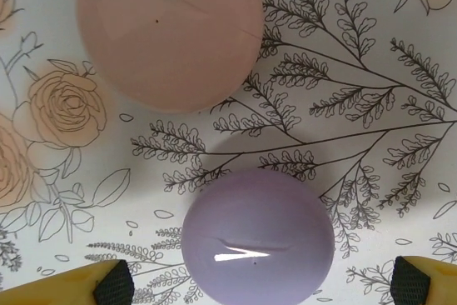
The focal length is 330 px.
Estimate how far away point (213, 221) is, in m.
0.10
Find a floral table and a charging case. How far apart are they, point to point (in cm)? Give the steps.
Floral table: at (456, 74), depth: about 9.8 cm
Charging case: at (258, 241), depth: about 10.0 cm
Difference in the image plane: about 7.9 cm
Depth difference = 10.0 - 9.8 = 0.2 cm
Total distance = sqrt(difference in the image plane^2 + depth difference^2) = sqrt(7.9^2 + 0.2^2) = 7.9 cm
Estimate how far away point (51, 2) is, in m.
0.10
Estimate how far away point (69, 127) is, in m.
0.11
